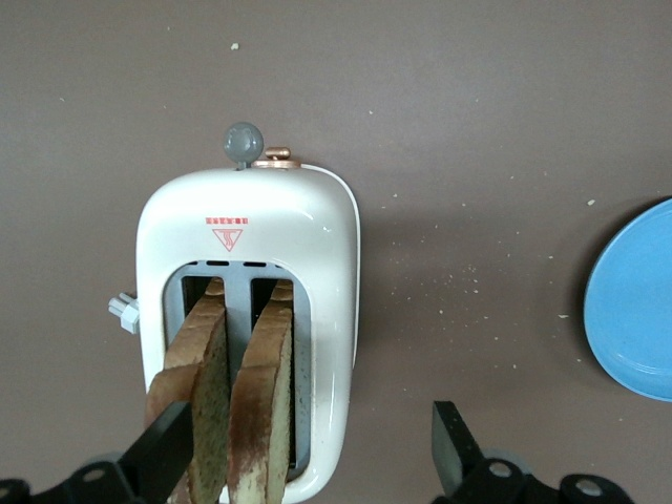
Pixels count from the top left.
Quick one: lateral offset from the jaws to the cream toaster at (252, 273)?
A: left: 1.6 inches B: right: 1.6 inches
A
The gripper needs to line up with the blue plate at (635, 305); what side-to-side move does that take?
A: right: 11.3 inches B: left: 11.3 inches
A
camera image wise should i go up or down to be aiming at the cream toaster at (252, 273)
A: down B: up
B
